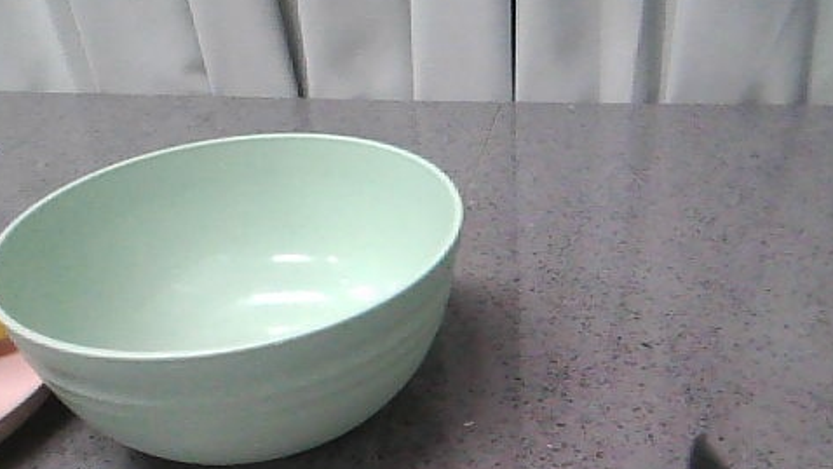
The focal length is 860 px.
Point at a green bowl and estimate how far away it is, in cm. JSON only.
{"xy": [223, 300], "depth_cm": 46.0}
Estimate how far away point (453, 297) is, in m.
0.496
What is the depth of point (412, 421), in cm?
40.6
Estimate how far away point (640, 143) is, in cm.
67.3
